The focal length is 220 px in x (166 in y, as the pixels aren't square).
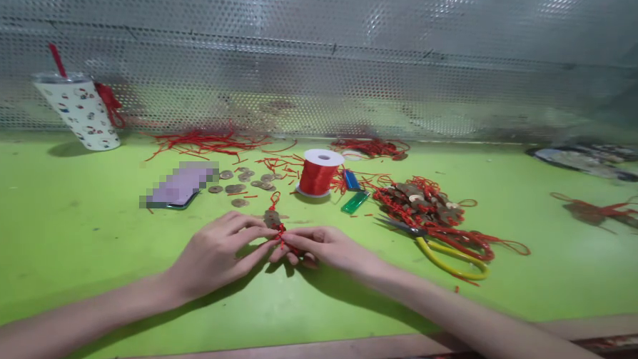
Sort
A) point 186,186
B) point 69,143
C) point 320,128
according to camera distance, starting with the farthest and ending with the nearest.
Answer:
point 320,128 → point 69,143 → point 186,186

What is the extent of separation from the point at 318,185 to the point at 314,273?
0.206 meters

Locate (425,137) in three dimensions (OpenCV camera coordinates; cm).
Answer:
(34.7, -18.5, 85.1)

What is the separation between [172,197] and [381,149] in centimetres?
53.9

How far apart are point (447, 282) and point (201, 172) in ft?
1.460

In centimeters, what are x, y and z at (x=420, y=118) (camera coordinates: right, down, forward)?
(39.3, -32.0, 101.1)

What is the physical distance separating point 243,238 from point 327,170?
8.80 inches

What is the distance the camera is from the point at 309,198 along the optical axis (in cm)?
41.8

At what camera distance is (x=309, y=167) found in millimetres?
391

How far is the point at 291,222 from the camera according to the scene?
0.351 m

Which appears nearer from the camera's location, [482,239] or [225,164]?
[482,239]

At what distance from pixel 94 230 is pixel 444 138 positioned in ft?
3.232

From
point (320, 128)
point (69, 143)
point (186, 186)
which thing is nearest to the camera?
point (186, 186)

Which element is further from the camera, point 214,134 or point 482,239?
point 214,134

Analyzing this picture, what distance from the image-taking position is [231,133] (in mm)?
596

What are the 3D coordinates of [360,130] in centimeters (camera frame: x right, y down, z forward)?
(13.3, -21.8, 81.7)

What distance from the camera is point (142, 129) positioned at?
1.716ft

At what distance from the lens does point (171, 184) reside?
14.28 inches

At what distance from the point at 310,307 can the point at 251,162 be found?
0.386m

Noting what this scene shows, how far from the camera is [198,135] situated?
562 millimetres

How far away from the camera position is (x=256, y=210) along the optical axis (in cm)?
36.0

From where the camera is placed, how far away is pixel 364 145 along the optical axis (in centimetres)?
65.3
